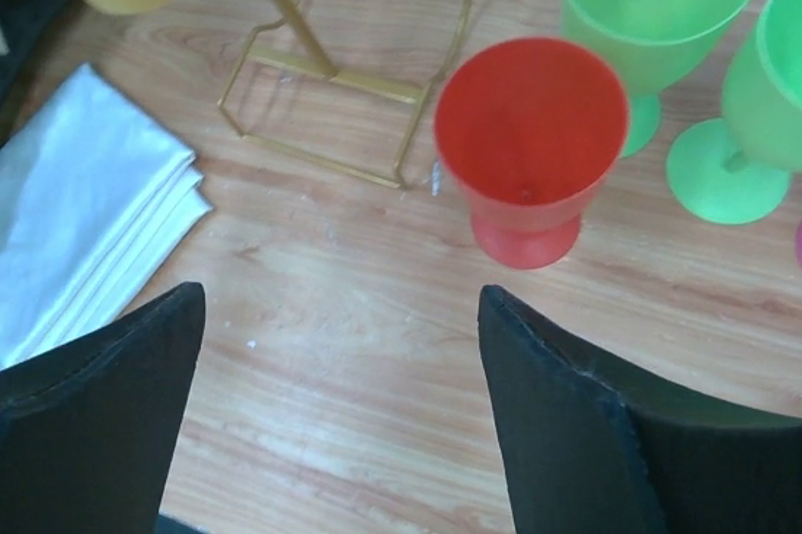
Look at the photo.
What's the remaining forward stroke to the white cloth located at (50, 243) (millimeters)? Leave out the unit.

216

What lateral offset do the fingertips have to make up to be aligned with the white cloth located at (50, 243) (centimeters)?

26.1 left

